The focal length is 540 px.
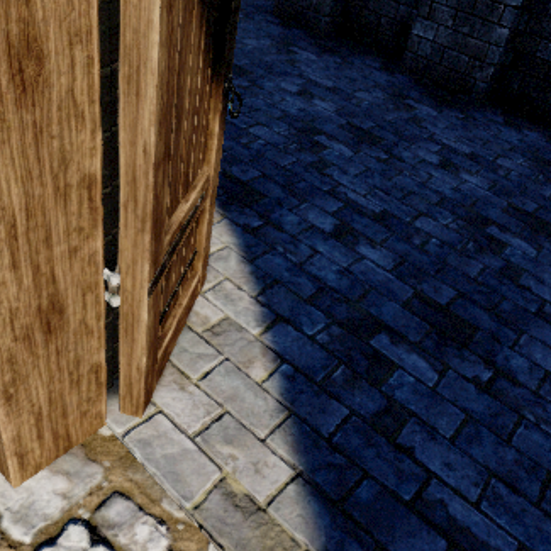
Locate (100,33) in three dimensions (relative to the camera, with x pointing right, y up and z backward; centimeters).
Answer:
(-43, 60, -131)

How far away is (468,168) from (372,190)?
1.07 metres

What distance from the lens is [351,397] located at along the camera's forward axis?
2.38m

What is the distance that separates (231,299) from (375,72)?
3.99 m

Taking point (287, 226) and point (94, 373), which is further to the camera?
point (287, 226)

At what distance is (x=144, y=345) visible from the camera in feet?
6.13

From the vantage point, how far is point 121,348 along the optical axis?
74.7 inches

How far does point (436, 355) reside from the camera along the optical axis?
2649 mm

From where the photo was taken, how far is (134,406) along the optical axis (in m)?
2.09

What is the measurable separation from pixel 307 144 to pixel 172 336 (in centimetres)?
230

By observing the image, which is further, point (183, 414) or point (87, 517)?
point (183, 414)

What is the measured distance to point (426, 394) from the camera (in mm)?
2456

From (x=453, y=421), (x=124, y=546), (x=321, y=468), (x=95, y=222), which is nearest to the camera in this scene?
(x=95, y=222)

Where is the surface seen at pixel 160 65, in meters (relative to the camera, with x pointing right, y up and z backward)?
(-0.27, 0.50, -1.26)

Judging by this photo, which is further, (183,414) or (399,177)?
(399,177)

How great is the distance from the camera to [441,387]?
250 cm

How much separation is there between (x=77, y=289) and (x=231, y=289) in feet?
4.00

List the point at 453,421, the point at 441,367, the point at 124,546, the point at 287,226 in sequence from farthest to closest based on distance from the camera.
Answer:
the point at 287,226, the point at 441,367, the point at 453,421, the point at 124,546

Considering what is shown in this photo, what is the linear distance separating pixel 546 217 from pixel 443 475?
249cm

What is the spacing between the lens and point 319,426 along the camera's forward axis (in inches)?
88.4

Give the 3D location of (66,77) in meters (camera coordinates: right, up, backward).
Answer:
(-0.46, 0.44, -1.18)

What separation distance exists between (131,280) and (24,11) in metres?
0.84

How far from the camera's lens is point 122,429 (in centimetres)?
210
